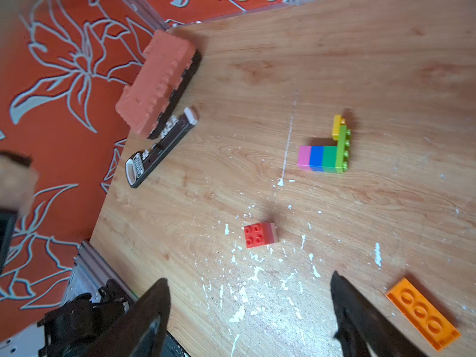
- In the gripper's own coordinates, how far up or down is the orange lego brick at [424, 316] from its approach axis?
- Nudge it 15.7 centimetres down.
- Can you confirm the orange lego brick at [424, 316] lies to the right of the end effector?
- Yes
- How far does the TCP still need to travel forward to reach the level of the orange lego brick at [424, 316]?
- That'd be 7.9 centimetres.
